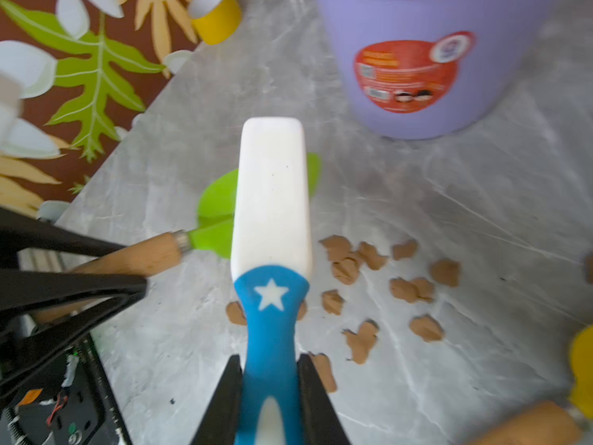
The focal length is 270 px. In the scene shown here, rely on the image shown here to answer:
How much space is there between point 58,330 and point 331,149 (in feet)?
0.972

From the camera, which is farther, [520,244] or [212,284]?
[212,284]

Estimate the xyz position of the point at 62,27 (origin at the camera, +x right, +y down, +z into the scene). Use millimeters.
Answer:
(-367, -286, 373)

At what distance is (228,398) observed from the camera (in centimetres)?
7.2

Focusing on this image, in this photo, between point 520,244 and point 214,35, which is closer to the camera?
point 520,244

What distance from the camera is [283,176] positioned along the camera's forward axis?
12.8 centimetres

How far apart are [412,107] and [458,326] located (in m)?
0.178

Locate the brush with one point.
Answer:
(271,195)

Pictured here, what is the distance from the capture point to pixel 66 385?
0.319 m

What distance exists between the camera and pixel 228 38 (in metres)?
0.476

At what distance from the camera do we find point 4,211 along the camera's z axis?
0.121m

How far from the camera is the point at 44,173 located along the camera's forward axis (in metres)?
0.447

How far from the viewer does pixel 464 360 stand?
23.2cm

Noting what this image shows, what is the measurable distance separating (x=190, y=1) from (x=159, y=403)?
0.601 meters

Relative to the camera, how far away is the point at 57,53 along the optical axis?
38.3 centimetres

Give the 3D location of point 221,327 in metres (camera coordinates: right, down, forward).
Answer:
(-0.087, 0.112, 0.299)

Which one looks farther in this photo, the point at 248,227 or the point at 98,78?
the point at 98,78

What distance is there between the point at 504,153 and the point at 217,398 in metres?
0.314
